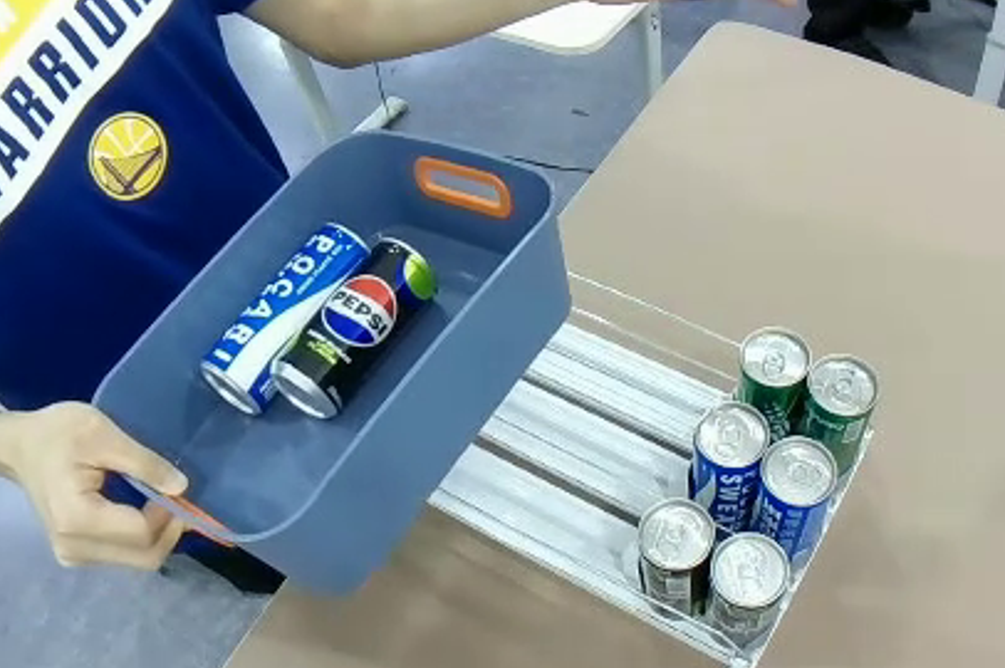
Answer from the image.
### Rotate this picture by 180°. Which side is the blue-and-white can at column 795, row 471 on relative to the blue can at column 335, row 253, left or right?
left

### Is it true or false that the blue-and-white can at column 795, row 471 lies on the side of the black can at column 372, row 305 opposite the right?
false

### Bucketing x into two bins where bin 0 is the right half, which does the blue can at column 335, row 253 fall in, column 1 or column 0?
column 1

